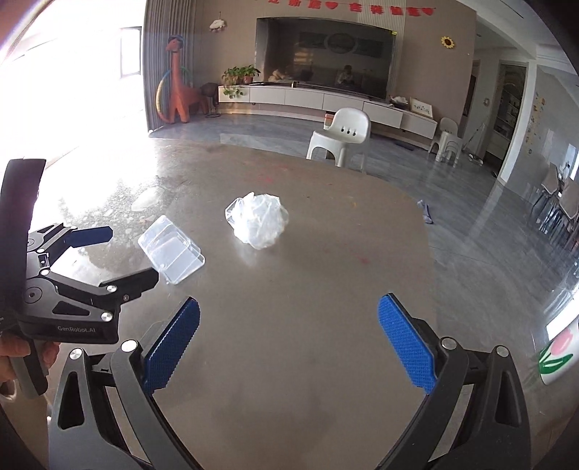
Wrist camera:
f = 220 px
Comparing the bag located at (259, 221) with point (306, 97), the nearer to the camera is the bag located at (259, 221).
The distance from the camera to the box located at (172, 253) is 254 millimetres.
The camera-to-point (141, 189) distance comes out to 385 millimetres.
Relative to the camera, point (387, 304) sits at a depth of 99 millimetres.
